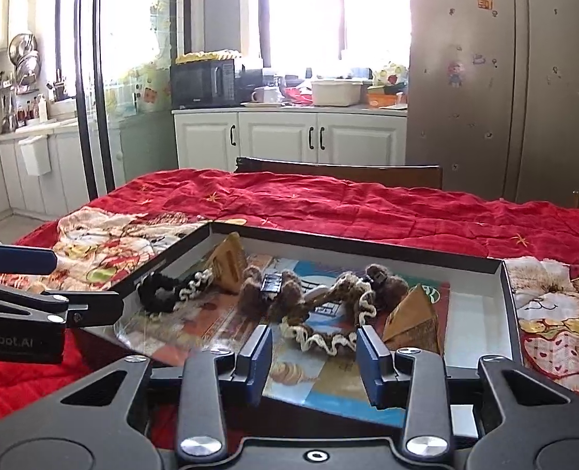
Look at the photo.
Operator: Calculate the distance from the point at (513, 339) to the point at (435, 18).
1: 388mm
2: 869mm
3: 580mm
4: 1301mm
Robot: 4
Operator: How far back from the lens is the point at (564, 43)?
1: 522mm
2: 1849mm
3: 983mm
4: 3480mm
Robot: 3
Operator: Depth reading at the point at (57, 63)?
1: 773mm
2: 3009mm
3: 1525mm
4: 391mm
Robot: 2
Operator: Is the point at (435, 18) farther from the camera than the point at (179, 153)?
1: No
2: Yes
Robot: 1
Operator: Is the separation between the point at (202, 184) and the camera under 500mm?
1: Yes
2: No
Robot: 2
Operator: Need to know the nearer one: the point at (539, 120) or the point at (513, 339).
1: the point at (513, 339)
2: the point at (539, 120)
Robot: 1
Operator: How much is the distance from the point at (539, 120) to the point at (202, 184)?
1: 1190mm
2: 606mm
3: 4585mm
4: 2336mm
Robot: 1
